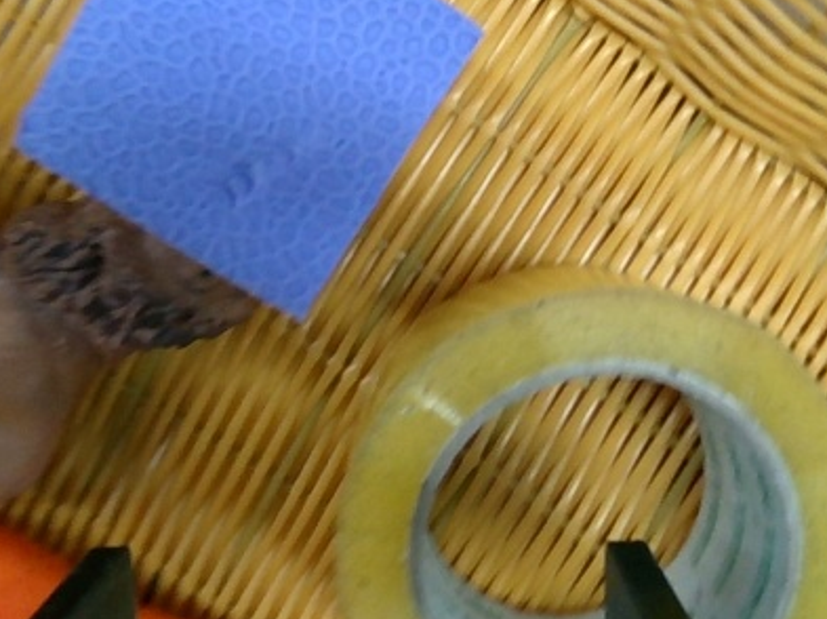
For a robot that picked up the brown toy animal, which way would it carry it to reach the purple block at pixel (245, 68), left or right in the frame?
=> right
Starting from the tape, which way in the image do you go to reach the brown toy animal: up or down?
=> up
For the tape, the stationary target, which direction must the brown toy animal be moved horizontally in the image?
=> right
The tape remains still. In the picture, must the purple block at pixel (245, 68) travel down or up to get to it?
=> down
